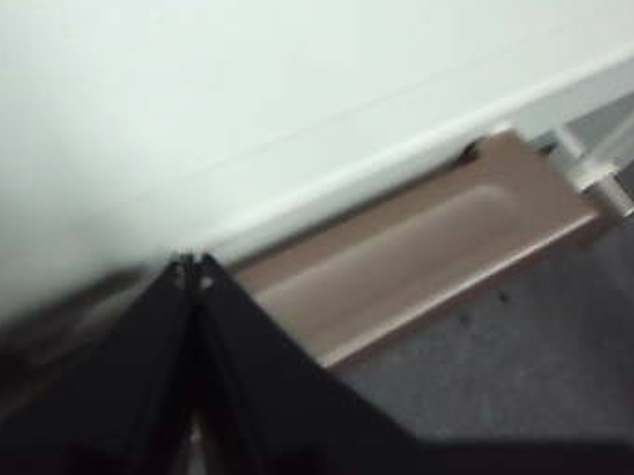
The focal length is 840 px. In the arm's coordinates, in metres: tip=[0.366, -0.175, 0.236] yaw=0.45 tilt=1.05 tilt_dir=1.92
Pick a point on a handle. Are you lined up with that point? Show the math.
Handle: pixel (420, 252)
Where the gripper would land, going straight down: (178, 371)
Gap right in the image ≈ 0.050 m
Gap up in the image ≈ 0.029 m
Image right, in the arm's axes = (cos(yaw), sin(yaw)) = (cos(0.45), sin(0.45)) = (0.900, 0.435)
Image up, in the arm's axes = (-sin(yaw), cos(yaw)) = (-0.435, 0.900)
Move = gap right × image right + gap up × image up = 0.050 × (0.900, 0.435) + 0.029 × (-0.435, 0.900) = (0.032, 0.048) m
Goal = tip + move = (0.366, -0.175) + (0.032, 0.048) = (0.398, -0.127) m
Distance to move = √(0.032² + 0.048²) = 0.058 m
Lined up (within 0.02 m)? 0.058 ≥ 0.02, so no
